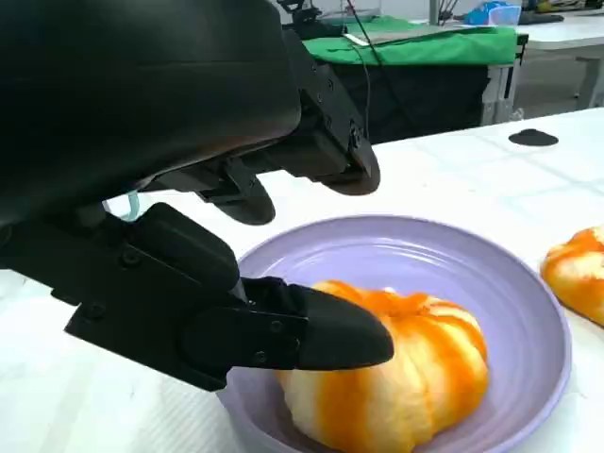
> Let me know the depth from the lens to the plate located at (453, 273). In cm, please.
25.8 cm
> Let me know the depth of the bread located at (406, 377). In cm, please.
14.5 cm
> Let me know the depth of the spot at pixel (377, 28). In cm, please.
103.0 cm
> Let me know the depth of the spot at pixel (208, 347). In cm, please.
9.3 cm
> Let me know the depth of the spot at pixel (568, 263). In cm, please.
22.2 cm
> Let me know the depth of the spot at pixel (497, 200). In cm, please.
36.3 cm
